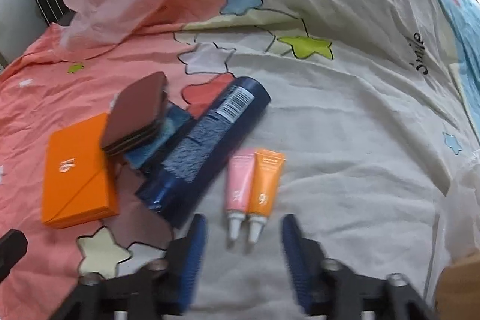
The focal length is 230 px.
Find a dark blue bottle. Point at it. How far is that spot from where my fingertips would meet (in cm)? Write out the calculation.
Where the fingertips would meet: at (245, 227), depth ≈ 12.9 cm
Dark blue bottle: at (201, 151), depth ≈ 15.8 cm
Forward = object depth − fingertip depth = 15.8 − 12.9 = 2.9 cm
Right of the fingertips ≈ -3.0 cm
Down from the fingertips ≈ -4.5 cm
Total distance = √(forward² + right² + down²) = √(2.9² + (-3.0)² + (-4.5)²) = 6.1 cm
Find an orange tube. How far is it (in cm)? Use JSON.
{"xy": [265, 185], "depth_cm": 16.6}
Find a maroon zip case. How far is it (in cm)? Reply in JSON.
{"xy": [136, 115], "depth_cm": 16.8}
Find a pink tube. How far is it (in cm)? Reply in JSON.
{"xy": [239, 189], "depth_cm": 16.6}
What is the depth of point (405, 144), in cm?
17.8
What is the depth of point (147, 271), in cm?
7.2
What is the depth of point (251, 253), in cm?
15.0
